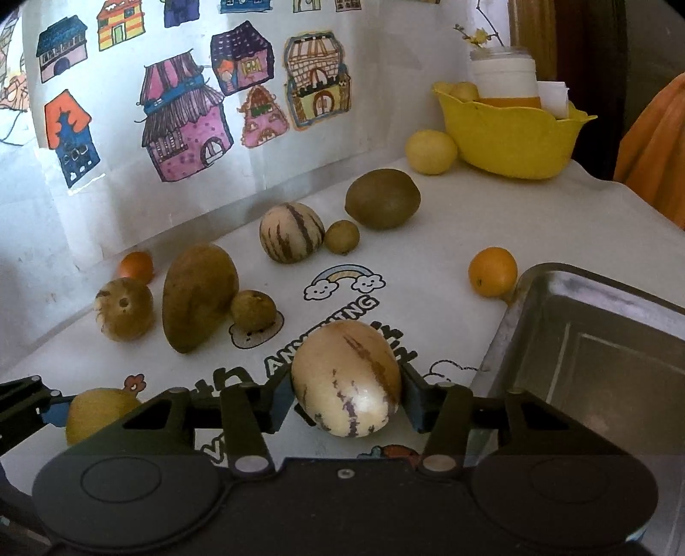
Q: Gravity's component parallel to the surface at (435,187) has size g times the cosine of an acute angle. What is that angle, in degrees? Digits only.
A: 90
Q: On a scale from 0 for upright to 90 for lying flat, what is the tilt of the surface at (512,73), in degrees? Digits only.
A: 4
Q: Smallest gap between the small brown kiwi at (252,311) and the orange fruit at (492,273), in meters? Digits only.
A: 0.131
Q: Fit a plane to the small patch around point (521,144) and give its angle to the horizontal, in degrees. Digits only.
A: 74
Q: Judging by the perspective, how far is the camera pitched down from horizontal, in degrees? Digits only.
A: 40
